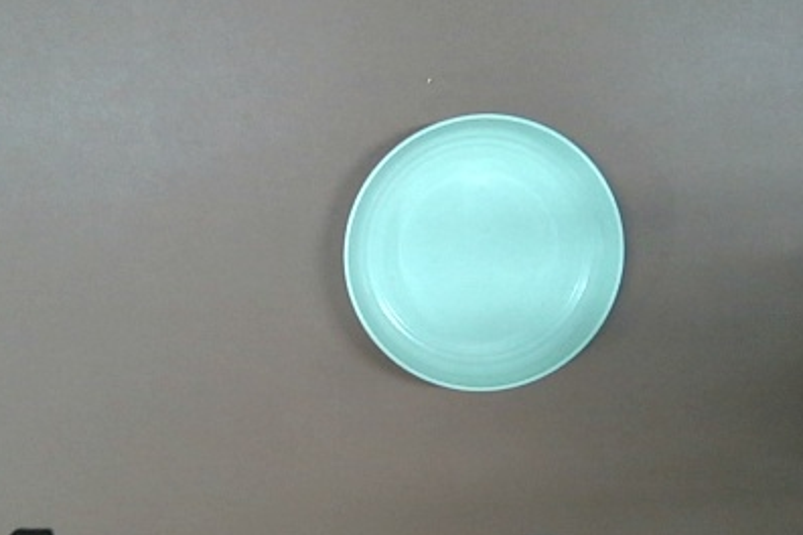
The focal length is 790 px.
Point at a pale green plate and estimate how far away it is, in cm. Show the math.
Pixel: (485, 230)
Edge pixels: (345, 252), (623, 252)
Apparent size = 623 − 345 = 278 px
True size ≈ 18.4 cm
Distance = focal length × true size / apparent size = 790 × 18.4 / 278 = 52.3 cm
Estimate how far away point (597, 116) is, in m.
0.527
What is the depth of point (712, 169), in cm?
52.7
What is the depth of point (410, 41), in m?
0.525
